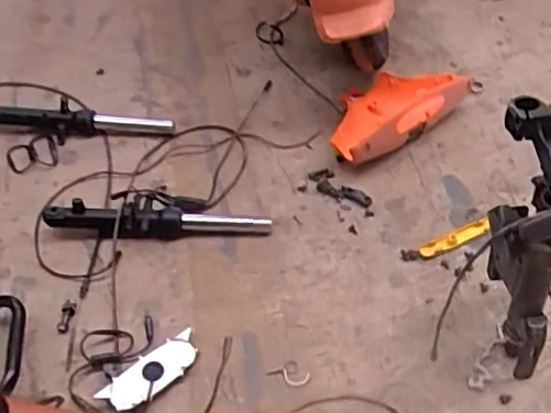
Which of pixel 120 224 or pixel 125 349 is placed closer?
pixel 125 349

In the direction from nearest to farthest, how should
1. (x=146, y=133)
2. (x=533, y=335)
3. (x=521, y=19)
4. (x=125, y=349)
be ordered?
1. (x=533, y=335)
2. (x=125, y=349)
3. (x=146, y=133)
4. (x=521, y=19)

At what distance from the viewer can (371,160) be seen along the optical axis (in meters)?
1.125

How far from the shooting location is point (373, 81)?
1.217 m

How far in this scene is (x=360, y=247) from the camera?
3.256 ft

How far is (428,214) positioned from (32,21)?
98.8 centimetres

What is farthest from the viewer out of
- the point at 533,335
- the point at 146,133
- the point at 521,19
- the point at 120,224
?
the point at 521,19

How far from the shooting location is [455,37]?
1.331 metres

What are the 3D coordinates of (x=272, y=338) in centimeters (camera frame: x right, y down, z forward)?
(-0.5, 19.0, 89.9)

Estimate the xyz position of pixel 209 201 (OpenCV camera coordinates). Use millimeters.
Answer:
(-111, -8, 1064)

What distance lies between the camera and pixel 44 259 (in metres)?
0.999

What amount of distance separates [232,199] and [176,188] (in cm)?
10.1

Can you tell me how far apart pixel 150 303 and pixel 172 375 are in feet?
0.422

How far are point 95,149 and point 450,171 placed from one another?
0.639 m

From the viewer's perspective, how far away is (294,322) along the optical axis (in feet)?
2.983

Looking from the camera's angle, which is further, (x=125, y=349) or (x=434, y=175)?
(x=434, y=175)

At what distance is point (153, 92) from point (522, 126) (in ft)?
2.704

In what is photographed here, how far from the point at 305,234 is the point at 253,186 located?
0.468 ft

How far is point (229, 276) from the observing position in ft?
3.143

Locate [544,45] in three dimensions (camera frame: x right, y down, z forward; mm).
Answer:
(605, -362, 1374)

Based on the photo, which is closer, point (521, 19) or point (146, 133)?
point (146, 133)

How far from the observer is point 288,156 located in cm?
113.9

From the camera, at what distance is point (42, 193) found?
110.1cm
